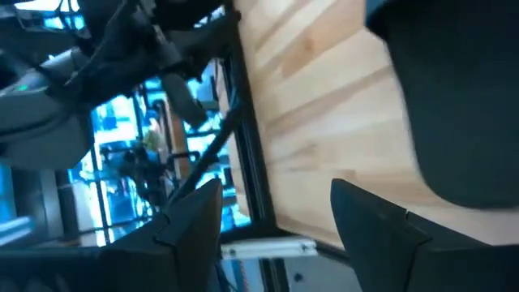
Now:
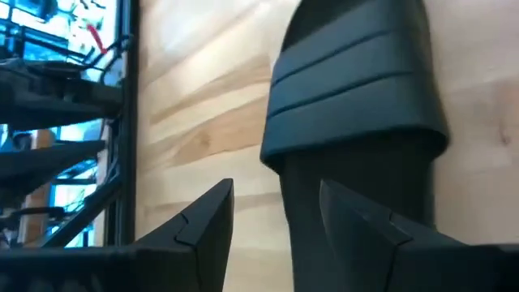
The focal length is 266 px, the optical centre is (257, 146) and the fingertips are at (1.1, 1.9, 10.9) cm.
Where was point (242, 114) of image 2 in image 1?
[339, 8]
